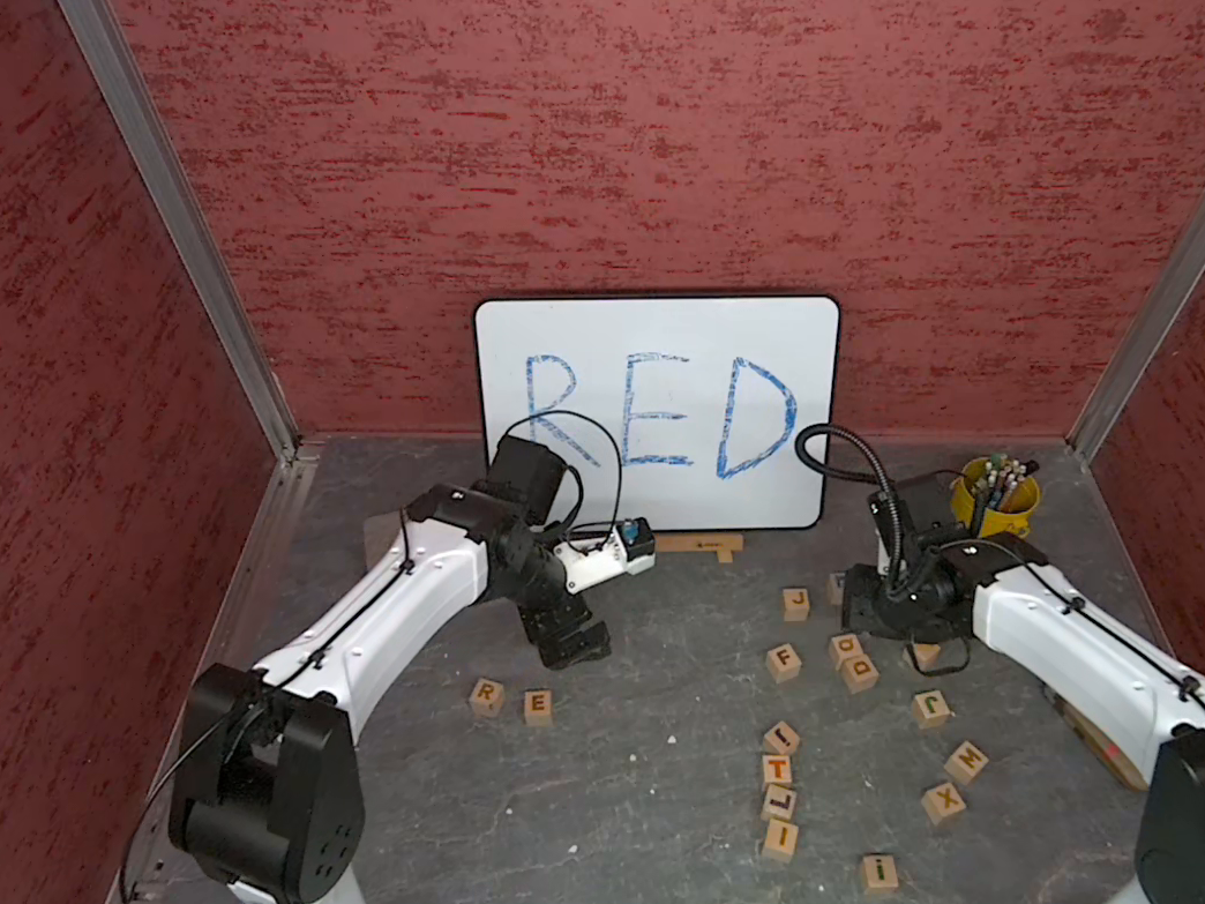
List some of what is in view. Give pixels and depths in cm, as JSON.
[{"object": "wooden block letter R", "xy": [486, 697], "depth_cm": 94.1}, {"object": "wooden block letter M", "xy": [967, 760], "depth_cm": 89.8}, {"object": "wooden block lower I", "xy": [783, 835], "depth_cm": 84.3}, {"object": "wooden block letter F", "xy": [785, 664], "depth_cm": 96.7}, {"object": "wooden block small i", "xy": [880, 872], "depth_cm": 82.3}, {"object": "wooden block letter C", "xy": [929, 709], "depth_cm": 93.2}]
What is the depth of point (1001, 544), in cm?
65.7
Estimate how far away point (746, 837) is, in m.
0.872
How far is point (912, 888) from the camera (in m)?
0.842
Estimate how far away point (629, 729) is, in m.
0.947
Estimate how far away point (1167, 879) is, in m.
0.486
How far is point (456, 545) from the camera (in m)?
0.599
